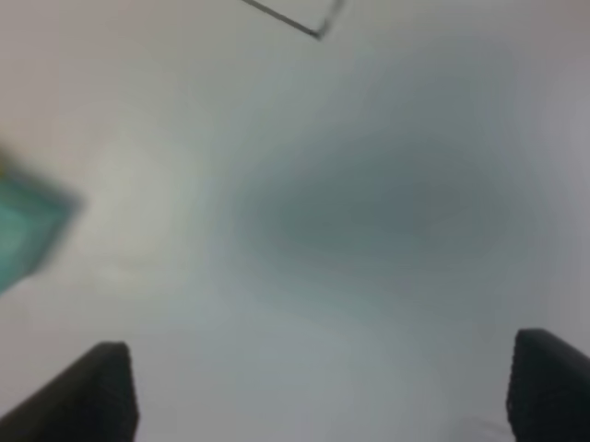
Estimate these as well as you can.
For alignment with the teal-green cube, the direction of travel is left.
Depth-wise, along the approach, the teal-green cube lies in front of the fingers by 133 millimetres.
